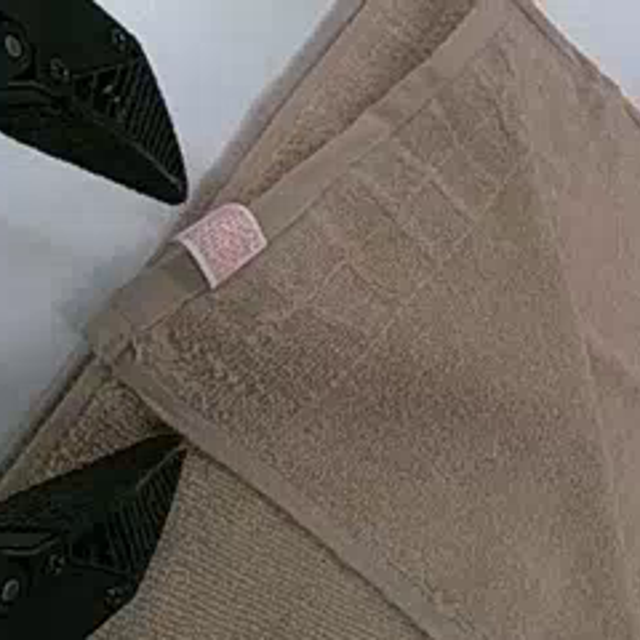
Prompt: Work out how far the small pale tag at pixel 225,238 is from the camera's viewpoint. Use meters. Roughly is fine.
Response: 0.21 meters

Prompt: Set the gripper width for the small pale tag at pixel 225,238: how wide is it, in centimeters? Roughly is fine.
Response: 3 centimeters

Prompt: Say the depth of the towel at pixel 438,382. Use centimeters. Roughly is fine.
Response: 25 centimeters

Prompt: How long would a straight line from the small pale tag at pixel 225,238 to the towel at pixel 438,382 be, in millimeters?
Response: 108 millimeters

